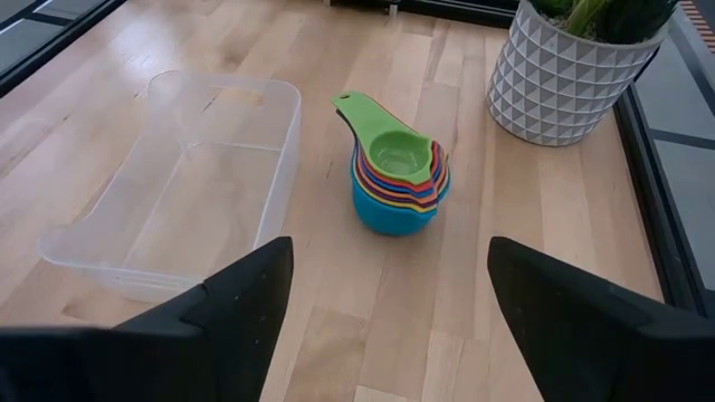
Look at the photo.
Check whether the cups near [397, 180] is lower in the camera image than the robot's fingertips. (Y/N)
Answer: N
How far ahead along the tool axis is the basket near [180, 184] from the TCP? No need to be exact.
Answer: 24 centimeters
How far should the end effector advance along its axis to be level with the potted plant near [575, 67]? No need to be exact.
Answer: 26 centimeters
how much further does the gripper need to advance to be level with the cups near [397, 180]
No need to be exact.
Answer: 18 centimeters
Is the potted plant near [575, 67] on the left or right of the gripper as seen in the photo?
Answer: right
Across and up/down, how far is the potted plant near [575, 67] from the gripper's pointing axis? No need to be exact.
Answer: 19 centimeters right, 5 centimeters up
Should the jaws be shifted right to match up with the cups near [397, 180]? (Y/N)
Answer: Y
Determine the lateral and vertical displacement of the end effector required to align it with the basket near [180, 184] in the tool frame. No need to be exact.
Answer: 19 centimeters left, 6 centimeters down
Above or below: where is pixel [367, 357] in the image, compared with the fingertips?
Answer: below
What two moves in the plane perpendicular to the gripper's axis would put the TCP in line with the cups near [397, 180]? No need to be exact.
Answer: 2 centimeters right, 3 centimeters down
